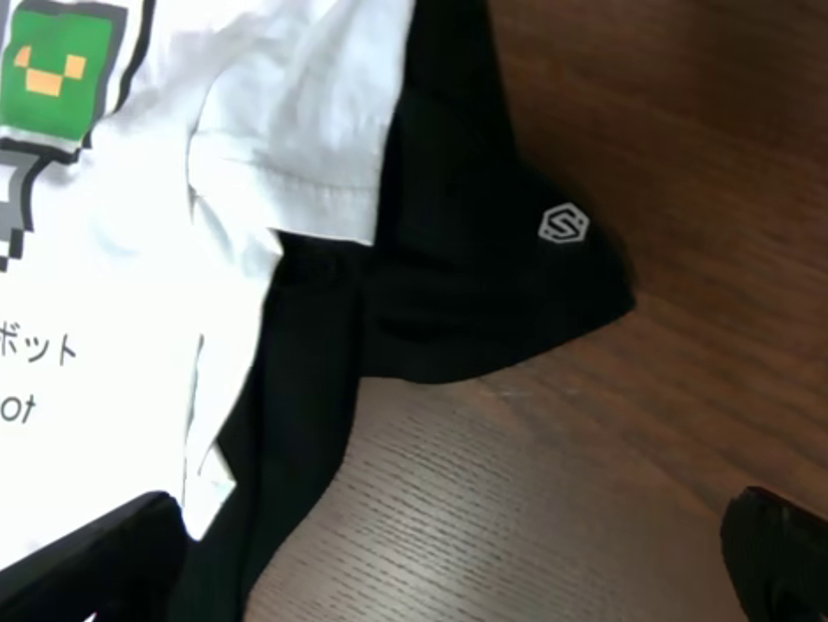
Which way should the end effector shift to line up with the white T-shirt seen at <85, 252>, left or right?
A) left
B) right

A) left

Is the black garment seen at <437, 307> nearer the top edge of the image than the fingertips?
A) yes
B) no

A) yes

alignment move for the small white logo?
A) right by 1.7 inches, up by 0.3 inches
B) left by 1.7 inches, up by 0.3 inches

A) right by 1.7 inches, up by 0.3 inches

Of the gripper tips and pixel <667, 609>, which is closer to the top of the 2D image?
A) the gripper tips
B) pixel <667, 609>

A) the gripper tips

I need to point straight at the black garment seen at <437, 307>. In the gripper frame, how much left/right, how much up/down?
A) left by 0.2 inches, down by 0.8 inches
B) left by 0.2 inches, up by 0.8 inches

A) left by 0.2 inches, down by 0.8 inches

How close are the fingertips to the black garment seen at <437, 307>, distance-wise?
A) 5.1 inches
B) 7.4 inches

A) 5.1 inches

